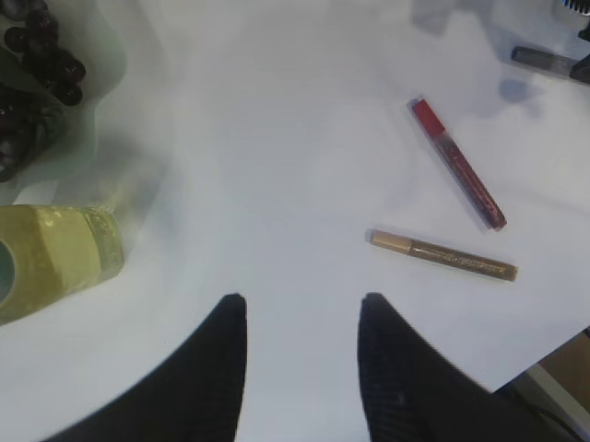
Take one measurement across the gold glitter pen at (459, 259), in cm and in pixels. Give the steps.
Actual size ~ 12.7 cm
Opposite edges: (371, 237), (516, 274)
Size in pixels = sqrt((516 - 371)**2 + (274 - 237)**2) = 150 px
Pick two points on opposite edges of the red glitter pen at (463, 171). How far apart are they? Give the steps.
Actual size ~ 12.9 cm
Opposite edges: (416, 102), (501, 228)
Size in pixels = sqrt((501 - 416)**2 + (228 - 102)**2) = 152 px
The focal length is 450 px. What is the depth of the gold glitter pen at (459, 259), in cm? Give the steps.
Depth = focal length * actual size / size in pixels = 450 * 12.7 / 150 = 38.1 cm
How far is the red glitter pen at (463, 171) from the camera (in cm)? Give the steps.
Depth = focal length * actual size / size in pixels = 450 * 12.9 / 152 = 38.2 cm
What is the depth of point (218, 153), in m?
0.379
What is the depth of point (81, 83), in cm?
35.8
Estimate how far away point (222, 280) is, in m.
0.377
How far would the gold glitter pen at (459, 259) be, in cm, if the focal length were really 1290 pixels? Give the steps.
Depth = focal length * actual size / size in pixels = 1290 * 12.7 / 150 = 109.2 cm
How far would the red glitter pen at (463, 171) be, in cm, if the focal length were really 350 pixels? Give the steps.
Depth = focal length * actual size / size in pixels = 350 * 12.9 / 152 = 29.7 cm
